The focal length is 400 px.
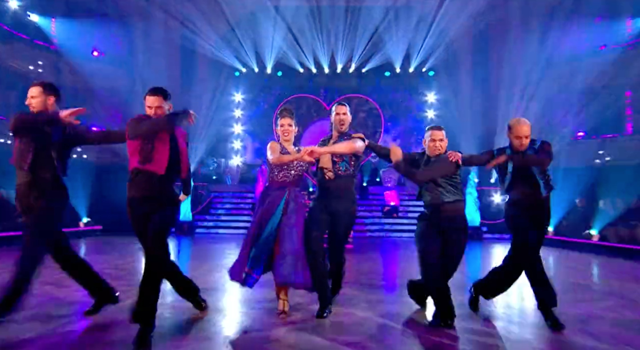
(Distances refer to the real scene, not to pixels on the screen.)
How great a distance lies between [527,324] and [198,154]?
13.2 meters

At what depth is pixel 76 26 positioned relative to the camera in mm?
11359

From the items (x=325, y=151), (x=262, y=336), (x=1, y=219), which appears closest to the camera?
(x=262, y=336)

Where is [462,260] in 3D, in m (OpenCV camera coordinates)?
(2.32, 1.39, 6.48)

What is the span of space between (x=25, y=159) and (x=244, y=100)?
14812 millimetres

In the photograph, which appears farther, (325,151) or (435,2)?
(435,2)

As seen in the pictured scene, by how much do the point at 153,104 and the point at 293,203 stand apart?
129cm

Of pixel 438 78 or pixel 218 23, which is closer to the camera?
pixel 218 23

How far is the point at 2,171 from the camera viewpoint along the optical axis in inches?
294

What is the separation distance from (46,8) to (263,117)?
28.7ft

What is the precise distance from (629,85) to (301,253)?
10.4 metres

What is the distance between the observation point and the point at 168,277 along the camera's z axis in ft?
9.57

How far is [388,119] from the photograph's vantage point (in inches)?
685

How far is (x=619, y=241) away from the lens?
7660mm

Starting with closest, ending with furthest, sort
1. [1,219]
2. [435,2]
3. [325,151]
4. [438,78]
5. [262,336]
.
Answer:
[262,336]
[325,151]
[1,219]
[435,2]
[438,78]

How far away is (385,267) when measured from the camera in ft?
18.8

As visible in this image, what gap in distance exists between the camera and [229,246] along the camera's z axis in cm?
812

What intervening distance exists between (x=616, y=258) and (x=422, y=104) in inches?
441

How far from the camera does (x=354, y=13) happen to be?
14.7 m

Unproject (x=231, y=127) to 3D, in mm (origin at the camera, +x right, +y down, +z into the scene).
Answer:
(-3795, -2009, 17047)

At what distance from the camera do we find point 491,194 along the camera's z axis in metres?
10.7

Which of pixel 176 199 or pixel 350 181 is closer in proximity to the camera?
pixel 176 199

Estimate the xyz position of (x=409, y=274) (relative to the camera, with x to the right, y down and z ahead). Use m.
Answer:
(1.17, 1.29, 5.21)
